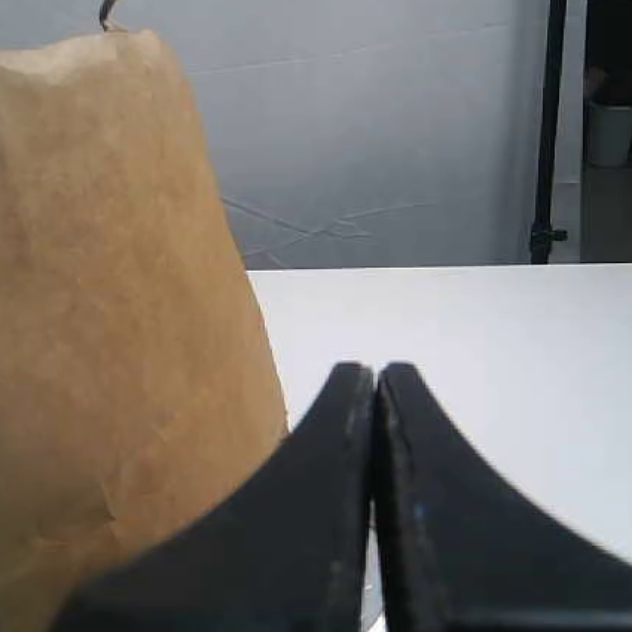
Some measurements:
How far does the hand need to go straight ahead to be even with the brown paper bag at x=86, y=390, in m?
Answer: About 0.109 m along the axis.
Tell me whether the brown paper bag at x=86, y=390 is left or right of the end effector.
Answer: Left, as far as I can tell.
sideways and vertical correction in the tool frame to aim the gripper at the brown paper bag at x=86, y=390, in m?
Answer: Move 0.091 m to the left and 0.054 m down.
